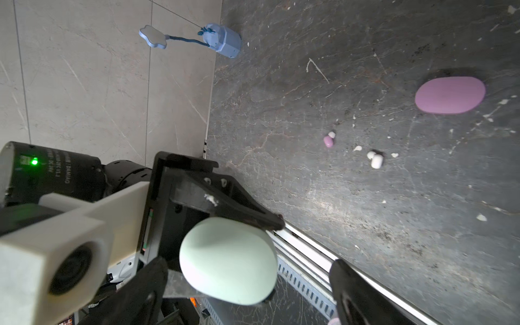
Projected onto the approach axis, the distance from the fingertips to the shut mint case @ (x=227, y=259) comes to 0.009 metres.
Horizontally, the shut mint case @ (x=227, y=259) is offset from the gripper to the left.
